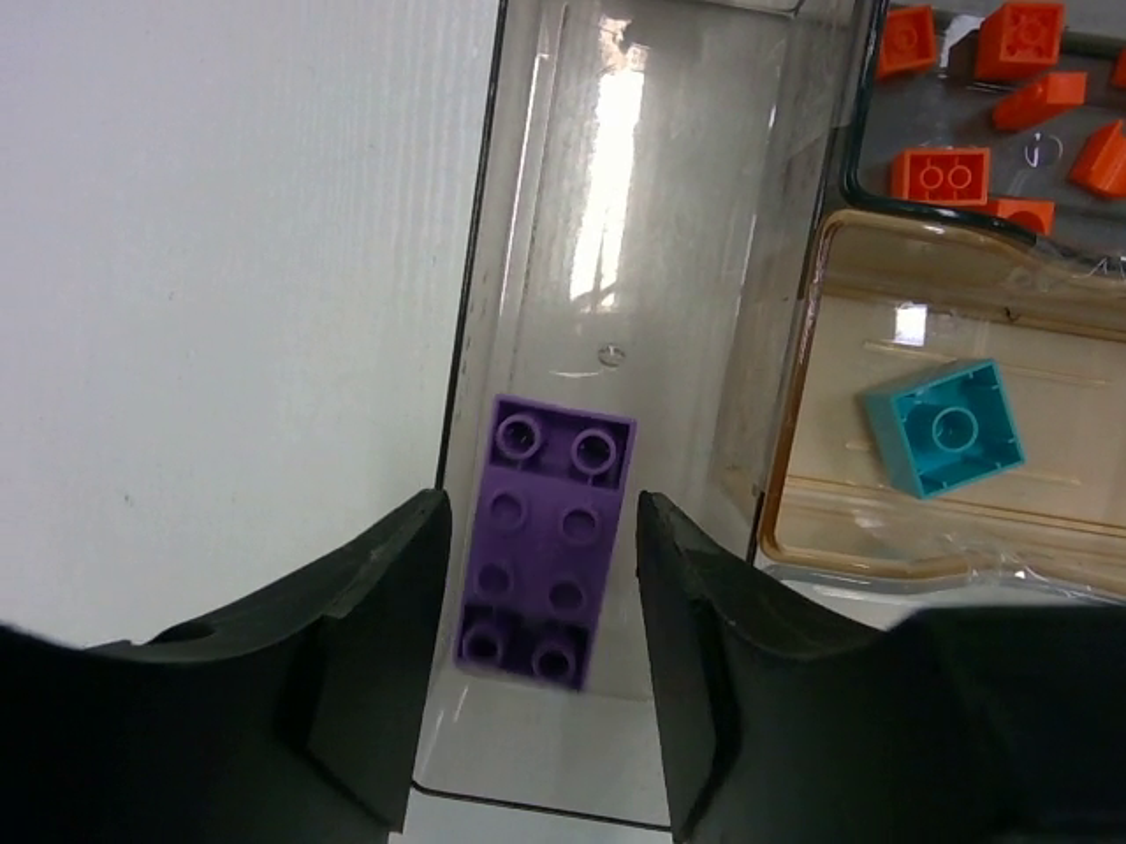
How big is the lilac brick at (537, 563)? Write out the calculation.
Physical size: about 5.8 cm
Edges: (517, 672), (567, 411)
Size in pixels = sqrt((567 - 517)^2 + (672 - 411)^2) = 266 px
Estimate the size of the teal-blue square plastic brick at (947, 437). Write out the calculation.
Physical size: about 3.4 cm
Edges: (926, 372), (963, 484)
Size in pixels = sqrt((963 - 926)^2 + (484 - 372)^2) = 118 px
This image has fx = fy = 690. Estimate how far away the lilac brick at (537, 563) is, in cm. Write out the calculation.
Distance from the camera = focal length * physical size / size in pixels = 690 * 5.8 / 266 = 15.0 cm
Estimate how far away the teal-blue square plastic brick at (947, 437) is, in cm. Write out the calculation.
Distance from the camera = focal length * physical size / size in pixels = 690 * 3.4 / 118 = 19.9 cm
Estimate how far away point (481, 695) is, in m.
0.229
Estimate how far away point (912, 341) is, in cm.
21.4
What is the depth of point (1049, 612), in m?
0.035
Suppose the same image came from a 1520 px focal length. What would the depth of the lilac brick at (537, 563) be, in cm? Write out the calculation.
Distance from the camera = focal length * physical size / size in pixels = 1520 * 5.8 / 266 = 33.1 cm
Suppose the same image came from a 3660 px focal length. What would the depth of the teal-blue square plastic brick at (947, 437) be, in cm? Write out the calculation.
Distance from the camera = focal length * physical size / size in pixels = 3660 * 3.4 / 118 = 105.5 cm
